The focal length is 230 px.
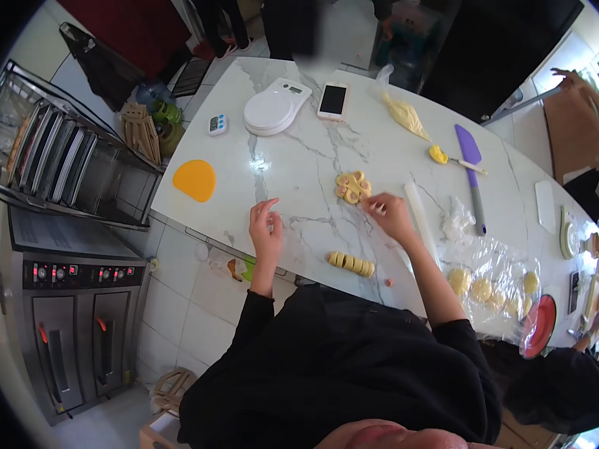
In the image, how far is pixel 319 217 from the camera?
0.53 meters

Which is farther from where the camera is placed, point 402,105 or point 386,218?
point 402,105

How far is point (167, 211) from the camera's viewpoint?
57.9 cm

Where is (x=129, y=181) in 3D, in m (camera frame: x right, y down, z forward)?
(-1.657, -0.416, 1.773)

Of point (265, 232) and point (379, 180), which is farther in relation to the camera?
point (379, 180)

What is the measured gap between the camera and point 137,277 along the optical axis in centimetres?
124.2

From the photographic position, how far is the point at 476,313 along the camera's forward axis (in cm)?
40.1

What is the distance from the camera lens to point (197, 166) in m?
0.59

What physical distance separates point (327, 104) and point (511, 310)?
751 mm

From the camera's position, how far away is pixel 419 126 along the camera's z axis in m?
0.53

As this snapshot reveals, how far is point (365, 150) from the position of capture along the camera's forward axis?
1.770 feet

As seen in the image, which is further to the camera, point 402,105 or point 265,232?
point 402,105

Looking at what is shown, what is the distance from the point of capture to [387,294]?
47.9cm

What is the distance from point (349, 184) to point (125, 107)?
183.8cm

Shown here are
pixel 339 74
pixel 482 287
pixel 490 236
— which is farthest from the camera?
pixel 339 74

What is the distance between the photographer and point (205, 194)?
1.883 feet

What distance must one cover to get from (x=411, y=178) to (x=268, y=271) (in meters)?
0.40

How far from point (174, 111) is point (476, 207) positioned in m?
1.98

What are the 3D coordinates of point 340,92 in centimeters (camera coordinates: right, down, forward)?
(10.7, -37.2, 56.7)

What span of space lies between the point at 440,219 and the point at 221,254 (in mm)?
947

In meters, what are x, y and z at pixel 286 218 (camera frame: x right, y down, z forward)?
(-0.030, -0.013, 0.540)

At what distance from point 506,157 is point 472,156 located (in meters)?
0.17

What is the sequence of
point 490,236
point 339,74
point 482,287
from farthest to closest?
point 339,74 > point 490,236 > point 482,287
